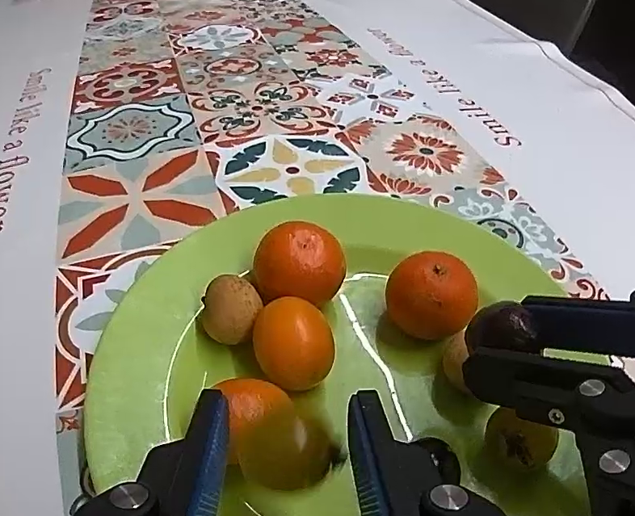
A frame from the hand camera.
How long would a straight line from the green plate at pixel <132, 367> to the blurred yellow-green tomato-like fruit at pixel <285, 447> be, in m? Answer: 0.072 meters
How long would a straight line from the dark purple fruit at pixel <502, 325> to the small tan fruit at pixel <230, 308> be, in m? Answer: 0.104 meters
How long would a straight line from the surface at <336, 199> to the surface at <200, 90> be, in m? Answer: 0.211 meters
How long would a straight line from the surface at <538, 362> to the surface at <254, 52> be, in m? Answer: 0.436 meters
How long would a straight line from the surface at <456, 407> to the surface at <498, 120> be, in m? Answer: 0.292 meters
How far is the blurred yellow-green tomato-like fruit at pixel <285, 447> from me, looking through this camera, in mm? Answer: 155 millimeters
